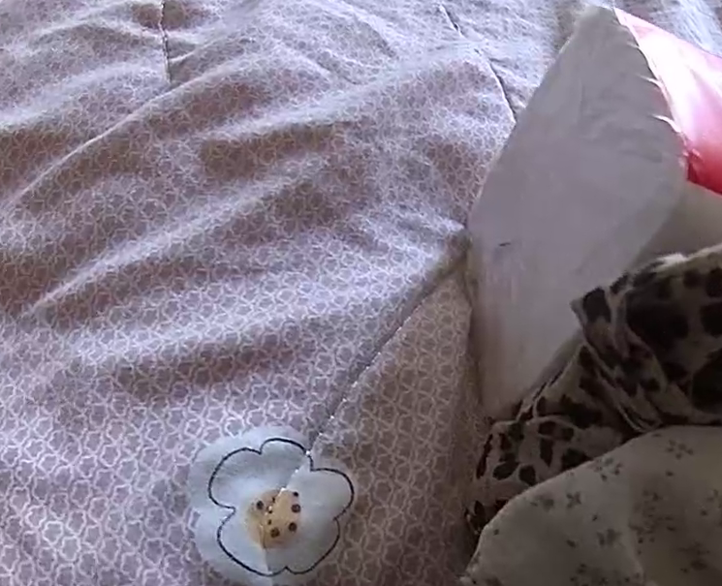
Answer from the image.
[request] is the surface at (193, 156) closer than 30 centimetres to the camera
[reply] yes
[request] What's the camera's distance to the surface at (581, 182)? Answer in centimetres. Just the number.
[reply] 11
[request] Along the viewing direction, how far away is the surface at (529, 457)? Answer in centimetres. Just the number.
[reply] 10
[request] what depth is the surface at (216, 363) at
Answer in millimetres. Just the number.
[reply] 128
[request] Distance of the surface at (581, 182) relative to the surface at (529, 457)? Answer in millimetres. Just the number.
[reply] 54
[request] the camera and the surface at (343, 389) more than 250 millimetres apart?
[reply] no
